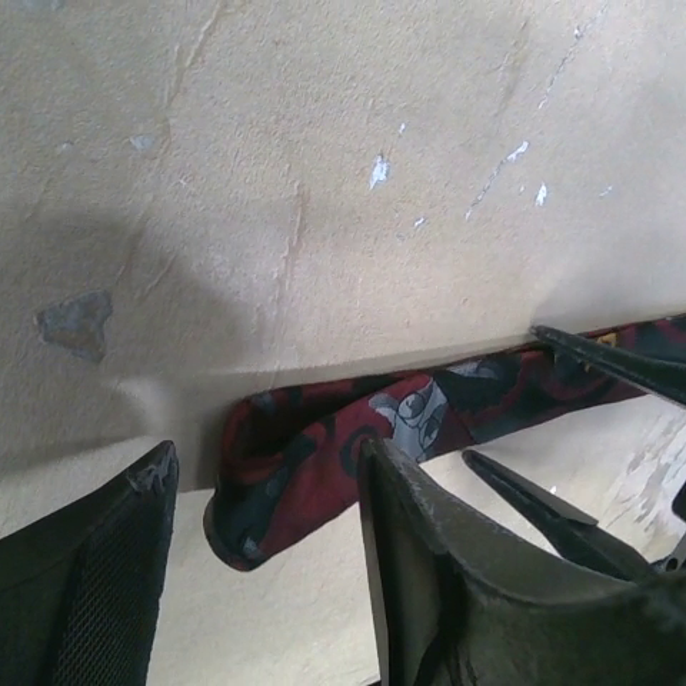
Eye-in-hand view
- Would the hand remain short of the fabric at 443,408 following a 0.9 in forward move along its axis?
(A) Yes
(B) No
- A
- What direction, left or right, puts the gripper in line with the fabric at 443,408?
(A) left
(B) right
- B
